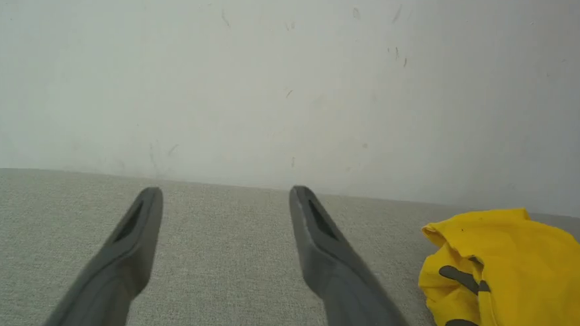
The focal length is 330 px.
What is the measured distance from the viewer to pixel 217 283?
0.939 feet

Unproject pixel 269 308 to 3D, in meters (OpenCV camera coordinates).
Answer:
(-0.017, 0.118, 0.272)

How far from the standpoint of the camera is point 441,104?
60.9cm

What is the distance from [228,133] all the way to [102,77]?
0.236m

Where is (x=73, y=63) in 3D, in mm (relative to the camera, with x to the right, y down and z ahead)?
(-360, -167, 494)

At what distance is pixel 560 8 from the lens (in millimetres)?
560

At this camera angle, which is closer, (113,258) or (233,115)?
(113,258)

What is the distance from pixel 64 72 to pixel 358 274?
0.604 m

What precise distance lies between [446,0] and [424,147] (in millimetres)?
250

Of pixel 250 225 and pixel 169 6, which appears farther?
pixel 169 6

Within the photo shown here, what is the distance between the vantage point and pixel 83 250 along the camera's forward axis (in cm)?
29.1

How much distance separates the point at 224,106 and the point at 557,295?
1.553 ft

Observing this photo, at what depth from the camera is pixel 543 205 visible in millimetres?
735

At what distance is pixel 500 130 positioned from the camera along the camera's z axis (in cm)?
64.6

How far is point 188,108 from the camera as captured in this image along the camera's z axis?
0.555 metres

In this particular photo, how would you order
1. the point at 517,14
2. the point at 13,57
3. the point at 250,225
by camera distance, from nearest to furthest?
the point at 250,225 < the point at 13,57 < the point at 517,14

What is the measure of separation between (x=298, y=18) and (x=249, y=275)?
1.298ft

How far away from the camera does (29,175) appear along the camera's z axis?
1.396 feet

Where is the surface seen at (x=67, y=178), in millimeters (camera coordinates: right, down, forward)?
(-317, 23, 431)

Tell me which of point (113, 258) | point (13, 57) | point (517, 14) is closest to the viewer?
point (113, 258)

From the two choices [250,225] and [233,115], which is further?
[233,115]

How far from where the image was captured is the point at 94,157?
22.48 inches
